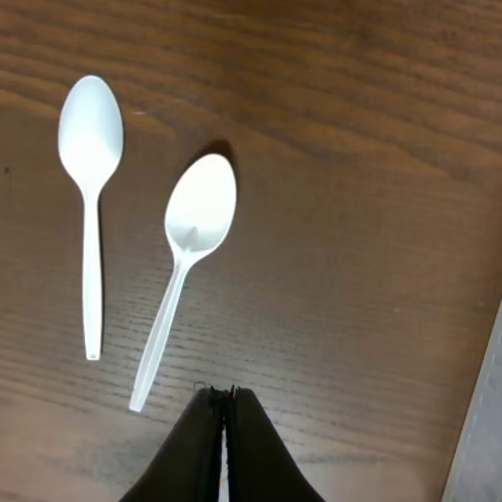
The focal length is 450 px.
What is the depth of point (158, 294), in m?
0.278
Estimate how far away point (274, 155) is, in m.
0.265
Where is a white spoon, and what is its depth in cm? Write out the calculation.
Location: (91, 126)
Edge pixels: (90, 75), (90, 359)
Apparent span = 359 − 75 = 284 px
Physical span ≈ 16.9 cm
Depth = focal length × physical span ÷ apparent span = 450 × 16.9 ÷ 284 = 26.8 cm
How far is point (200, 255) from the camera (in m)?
0.266
